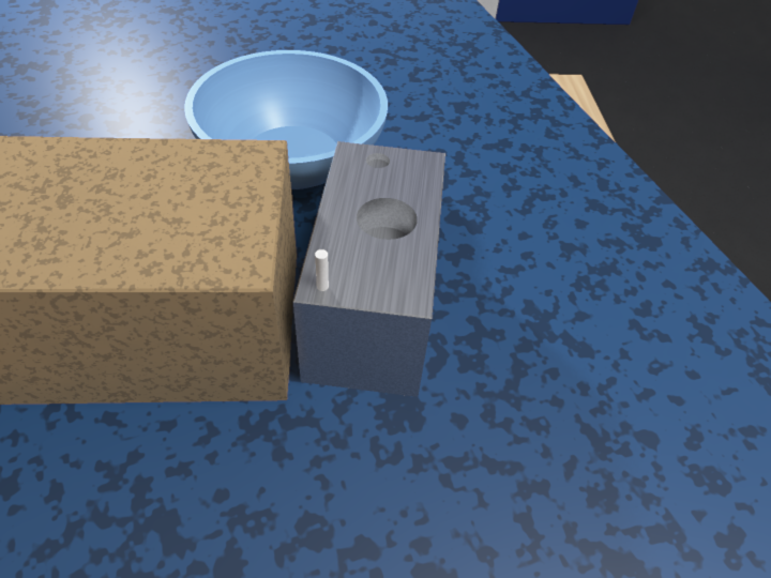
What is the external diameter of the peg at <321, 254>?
Around 4 millimeters
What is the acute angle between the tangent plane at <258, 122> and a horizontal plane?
Around 43°
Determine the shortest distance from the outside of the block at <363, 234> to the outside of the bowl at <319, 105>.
Around 5 millimeters
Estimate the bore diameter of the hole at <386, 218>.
Around 25 millimeters
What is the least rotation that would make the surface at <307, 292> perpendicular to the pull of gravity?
Around 0°
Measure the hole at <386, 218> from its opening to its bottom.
Around 17 millimeters
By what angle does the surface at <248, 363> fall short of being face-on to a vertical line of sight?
Around 90°
